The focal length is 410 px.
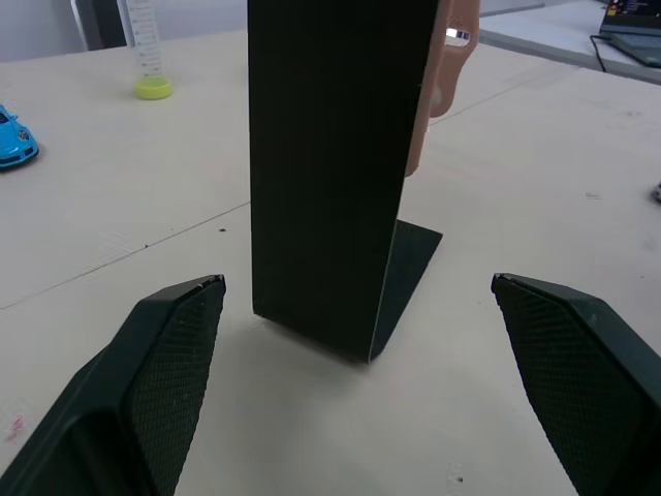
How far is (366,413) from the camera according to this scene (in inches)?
6.29

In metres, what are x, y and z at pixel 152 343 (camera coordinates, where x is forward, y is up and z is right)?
(0.064, -0.015, -0.028)

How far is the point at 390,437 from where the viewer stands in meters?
0.15

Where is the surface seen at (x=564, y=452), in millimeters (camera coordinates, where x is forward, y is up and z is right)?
(73, -38, 43)

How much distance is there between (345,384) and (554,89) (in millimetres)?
482

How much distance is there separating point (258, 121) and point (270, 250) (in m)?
0.05

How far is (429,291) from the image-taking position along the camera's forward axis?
21.4 centimetres

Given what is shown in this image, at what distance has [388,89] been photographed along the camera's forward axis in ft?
0.36

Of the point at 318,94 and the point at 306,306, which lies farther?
the point at 306,306

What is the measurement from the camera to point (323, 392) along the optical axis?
16.7 centimetres

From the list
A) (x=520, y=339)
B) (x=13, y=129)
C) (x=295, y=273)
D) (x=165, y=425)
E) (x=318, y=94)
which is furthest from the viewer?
(x=13, y=129)

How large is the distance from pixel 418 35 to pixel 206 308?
0.273 ft

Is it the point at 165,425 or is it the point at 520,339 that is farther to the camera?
the point at 520,339

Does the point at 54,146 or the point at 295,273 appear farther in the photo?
the point at 54,146

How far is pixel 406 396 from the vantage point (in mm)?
165

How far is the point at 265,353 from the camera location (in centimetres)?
18.0

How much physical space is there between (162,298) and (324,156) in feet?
0.23

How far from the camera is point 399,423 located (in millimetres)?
156

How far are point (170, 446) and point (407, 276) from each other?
165 millimetres

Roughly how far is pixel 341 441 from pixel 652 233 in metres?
0.24

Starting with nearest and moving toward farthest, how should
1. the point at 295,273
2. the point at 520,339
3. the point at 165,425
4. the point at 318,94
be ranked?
the point at 165,425 → the point at 520,339 → the point at 318,94 → the point at 295,273

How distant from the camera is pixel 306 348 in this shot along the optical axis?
183 millimetres

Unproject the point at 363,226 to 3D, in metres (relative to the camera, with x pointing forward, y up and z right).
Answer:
(0.132, 0.006, 0.010)
